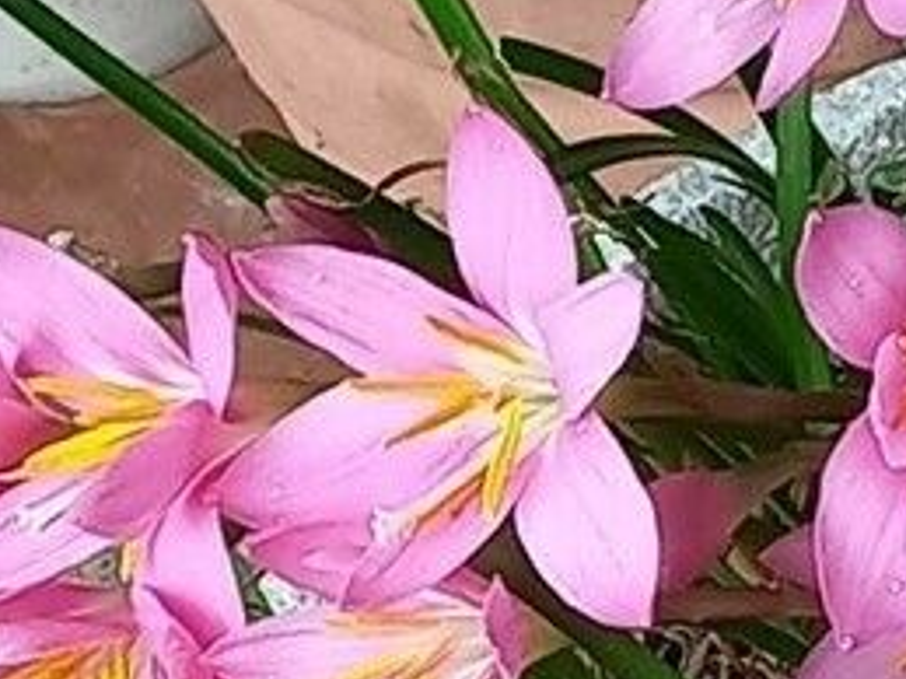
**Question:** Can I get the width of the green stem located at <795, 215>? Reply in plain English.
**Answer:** The green stem located at <795, 215> measures 0.5 cm across.

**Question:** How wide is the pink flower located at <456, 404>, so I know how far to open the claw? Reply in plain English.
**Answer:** The span of the pink flower located at <456, 404> from edge to edge is 6.2 cm.

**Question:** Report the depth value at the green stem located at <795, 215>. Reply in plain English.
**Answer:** The green stem located at <795, 215> appears at a camera distance of 88.2 cm.

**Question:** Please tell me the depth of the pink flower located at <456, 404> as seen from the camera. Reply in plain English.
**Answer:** The depth of the pink flower located at <456, 404> is 74.7 cm.

